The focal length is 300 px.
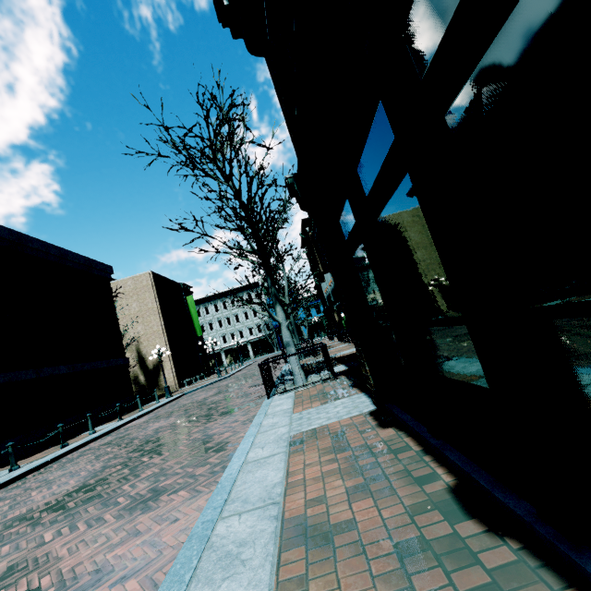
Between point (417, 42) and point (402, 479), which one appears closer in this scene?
point (417, 42)

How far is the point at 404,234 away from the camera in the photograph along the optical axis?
2.65 m

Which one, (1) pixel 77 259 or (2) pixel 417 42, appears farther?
(1) pixel 77 259

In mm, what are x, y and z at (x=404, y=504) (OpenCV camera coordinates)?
(847, 1633, 2307)

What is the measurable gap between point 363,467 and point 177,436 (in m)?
6.43

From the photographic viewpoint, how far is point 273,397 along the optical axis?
8.43 metres

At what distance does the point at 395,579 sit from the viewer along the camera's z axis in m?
1.69

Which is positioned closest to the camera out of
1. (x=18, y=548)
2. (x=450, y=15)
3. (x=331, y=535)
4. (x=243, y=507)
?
(x=450, y=15)

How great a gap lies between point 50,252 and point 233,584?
2008 centimetres

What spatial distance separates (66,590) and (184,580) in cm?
154

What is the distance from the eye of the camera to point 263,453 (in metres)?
4.22

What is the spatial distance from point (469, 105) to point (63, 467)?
454 inches

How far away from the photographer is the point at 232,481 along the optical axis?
3.58m

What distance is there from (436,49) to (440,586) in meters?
2.87

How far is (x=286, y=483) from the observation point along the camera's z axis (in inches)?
126

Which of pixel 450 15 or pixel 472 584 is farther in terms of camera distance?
pixel 472 584

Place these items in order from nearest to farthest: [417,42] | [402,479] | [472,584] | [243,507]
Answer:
[472,584] < [417,42] < [402,479] < [243,507]

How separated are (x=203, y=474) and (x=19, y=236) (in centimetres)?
1702

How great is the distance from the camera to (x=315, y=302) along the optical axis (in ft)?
178

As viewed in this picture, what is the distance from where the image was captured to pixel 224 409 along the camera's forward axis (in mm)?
9766

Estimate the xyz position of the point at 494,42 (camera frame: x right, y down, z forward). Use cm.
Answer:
(85, -108, 126)

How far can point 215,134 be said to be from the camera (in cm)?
884

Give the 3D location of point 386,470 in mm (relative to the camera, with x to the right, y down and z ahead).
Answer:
(879, 1691, 2855)
